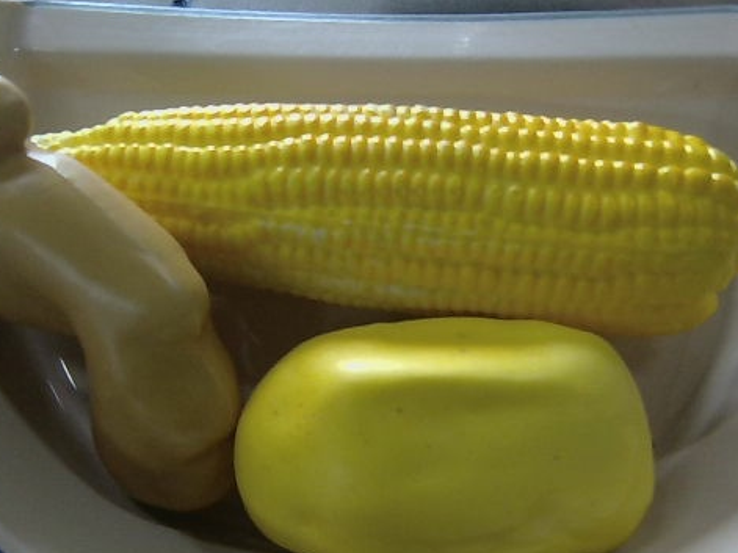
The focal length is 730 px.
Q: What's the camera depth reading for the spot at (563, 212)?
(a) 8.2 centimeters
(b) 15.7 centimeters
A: b
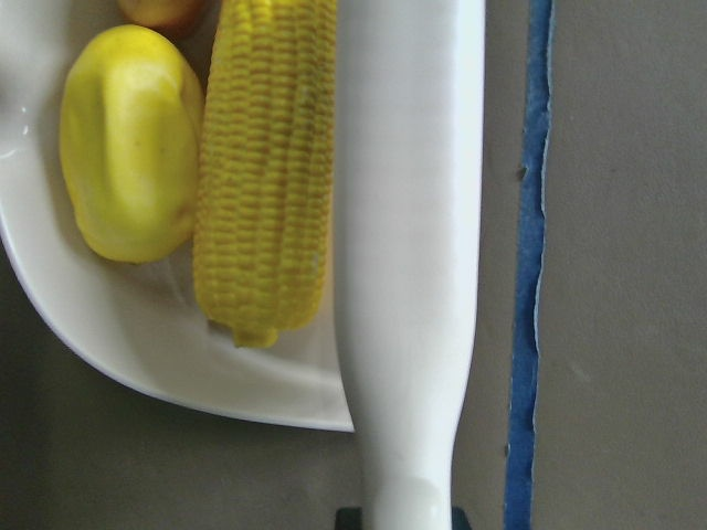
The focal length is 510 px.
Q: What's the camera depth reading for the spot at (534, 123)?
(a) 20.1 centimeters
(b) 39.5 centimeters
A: a
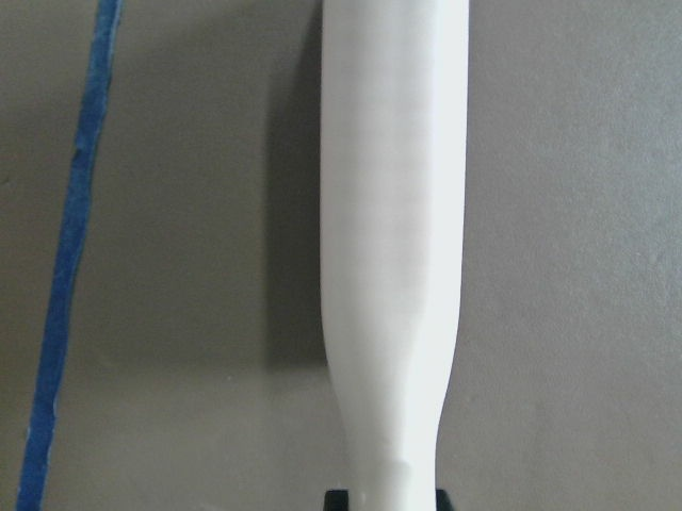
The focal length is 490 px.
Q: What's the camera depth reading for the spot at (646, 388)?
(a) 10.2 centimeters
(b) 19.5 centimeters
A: b
